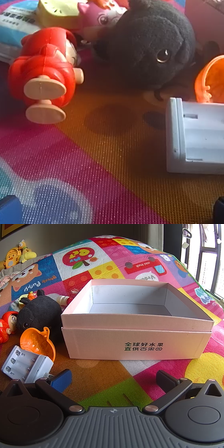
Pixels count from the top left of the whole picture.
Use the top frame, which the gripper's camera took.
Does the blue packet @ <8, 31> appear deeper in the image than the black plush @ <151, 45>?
Yes.
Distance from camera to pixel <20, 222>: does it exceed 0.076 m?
Yes.
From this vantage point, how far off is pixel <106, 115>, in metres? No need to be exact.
The camera is 0.22 m from pixel <106, 115>.
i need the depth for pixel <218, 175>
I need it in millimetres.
Around 171 mm.
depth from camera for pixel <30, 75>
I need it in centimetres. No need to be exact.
I'd estimate 19 cm.
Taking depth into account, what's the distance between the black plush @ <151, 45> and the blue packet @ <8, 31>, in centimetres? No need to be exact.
I'd say 15 cm.
